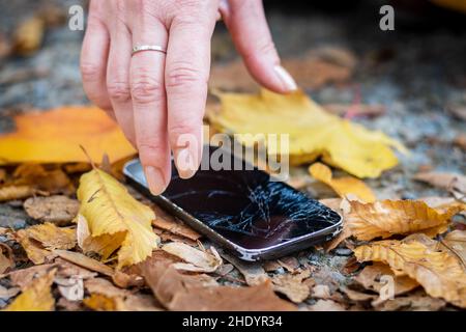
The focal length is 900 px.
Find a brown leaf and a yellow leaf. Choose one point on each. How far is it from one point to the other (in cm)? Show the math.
Brown leaf: pixel (206, 296), depth: about 36.7 cm
Yellow leaf: pixel (306, 132), depth: about 52.0 cm
Difference in the image plane: about 9.0 cm
Depth difference = 52.0 - 36.7 = 15.3 cm
Distance = sqrt(difference in the image plane^2 + depth difference^2) = sqrt(9.0^2 + 15.3^2) = 17.8 cm
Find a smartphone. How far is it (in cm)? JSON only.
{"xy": [243, 209], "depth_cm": 43.0}
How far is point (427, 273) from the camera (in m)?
0.382
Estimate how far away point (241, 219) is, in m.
0.419
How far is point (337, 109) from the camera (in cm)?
61.0
